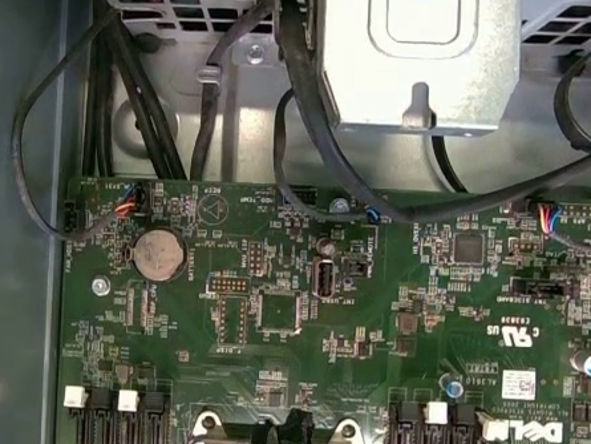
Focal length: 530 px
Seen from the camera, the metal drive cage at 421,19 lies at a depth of 0.13 metres.
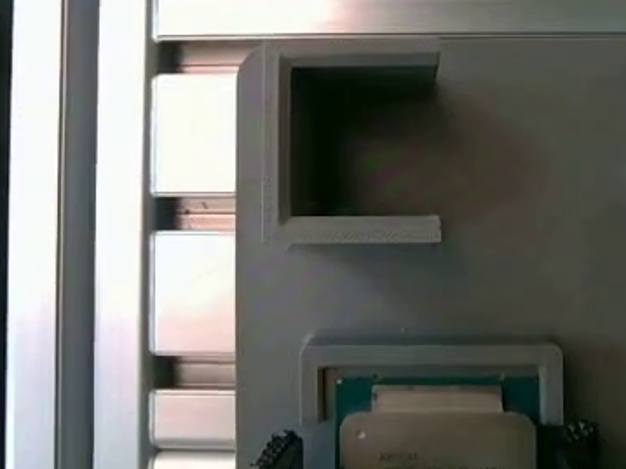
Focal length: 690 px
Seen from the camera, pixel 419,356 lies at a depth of 0.15 metres.
